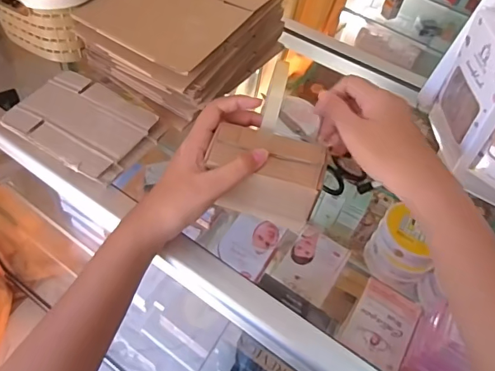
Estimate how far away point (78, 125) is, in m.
0.470
